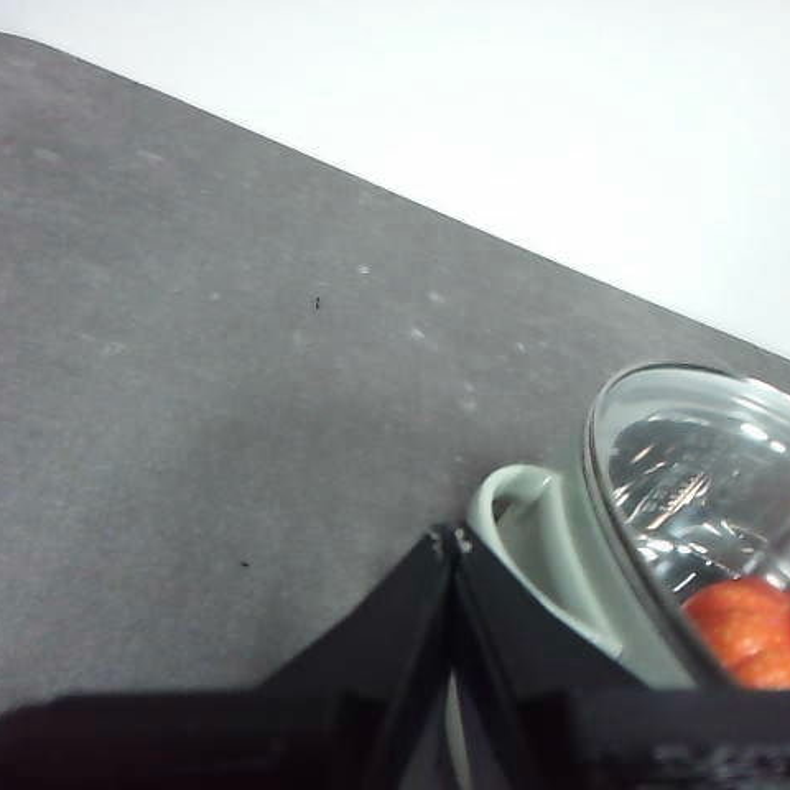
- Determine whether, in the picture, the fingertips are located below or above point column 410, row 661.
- The fingertips appear above point column 410, row 661 in the picture.
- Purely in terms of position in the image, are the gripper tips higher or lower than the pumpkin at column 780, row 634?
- The gripper tips are higher in the image.
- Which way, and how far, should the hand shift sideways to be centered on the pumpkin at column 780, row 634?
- 4.8in to the right or so.
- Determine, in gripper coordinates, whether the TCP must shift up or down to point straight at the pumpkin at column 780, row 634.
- The gripper should go down.
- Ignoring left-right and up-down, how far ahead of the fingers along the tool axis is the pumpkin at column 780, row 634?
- It's 4.6in.
